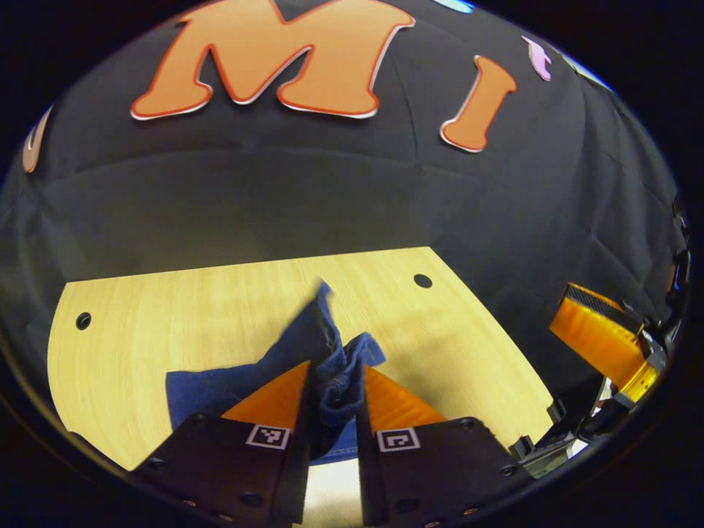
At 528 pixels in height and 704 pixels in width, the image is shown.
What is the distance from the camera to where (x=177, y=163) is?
0.846 ft

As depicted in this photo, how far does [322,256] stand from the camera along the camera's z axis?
59.6 cm

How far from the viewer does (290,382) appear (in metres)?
0.113

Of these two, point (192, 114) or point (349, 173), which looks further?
point (349, 173)

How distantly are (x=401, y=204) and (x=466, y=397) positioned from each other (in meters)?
0.492

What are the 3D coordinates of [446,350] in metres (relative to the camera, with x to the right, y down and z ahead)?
(0.209, 0.214, 0.453)

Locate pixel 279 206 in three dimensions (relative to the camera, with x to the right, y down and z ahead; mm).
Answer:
(-140, -127, 425)

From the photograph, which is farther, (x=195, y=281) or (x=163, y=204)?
(x=195, y=281)

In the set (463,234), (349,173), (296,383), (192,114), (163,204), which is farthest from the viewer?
(463,234)

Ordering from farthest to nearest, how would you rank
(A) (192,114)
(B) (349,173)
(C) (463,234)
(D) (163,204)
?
1. (C) (463,234)
2. (B) (349,173)
3. (D) (163,204)
4. (A) (192,114)

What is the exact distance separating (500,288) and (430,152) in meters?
0.743

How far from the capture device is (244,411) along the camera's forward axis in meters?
0.077

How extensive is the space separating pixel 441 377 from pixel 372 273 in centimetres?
32.4

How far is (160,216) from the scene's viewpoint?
1.037 ft

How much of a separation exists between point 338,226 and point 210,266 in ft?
1.045

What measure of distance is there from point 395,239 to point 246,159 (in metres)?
0.412

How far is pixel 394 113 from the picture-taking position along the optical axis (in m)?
0.330

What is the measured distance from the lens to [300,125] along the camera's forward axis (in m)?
0.302

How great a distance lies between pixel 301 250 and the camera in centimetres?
55.1

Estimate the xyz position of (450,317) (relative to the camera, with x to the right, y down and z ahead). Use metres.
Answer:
(0.251, 0.153, 0.544)

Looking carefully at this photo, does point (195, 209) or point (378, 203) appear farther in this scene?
point (378, 203)

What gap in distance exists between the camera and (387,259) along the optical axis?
65.1 cm

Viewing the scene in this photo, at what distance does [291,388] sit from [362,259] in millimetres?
527
